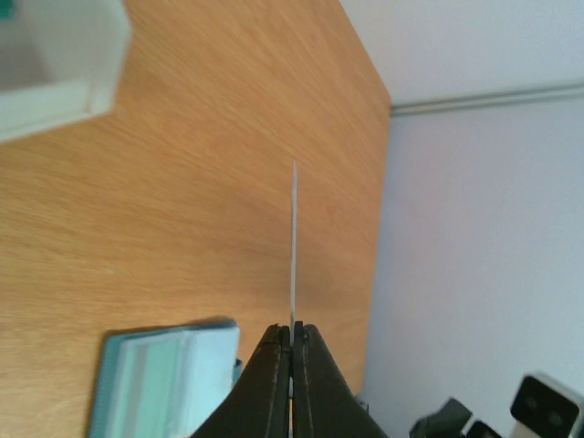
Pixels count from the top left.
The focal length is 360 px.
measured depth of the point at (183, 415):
32 cm.
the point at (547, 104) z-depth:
76 cm.
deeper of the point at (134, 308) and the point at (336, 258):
The point at (336, 258).
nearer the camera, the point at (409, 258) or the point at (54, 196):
The point at (54, 196).
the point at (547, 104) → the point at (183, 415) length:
89 cm.
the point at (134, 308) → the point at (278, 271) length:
22 cm.
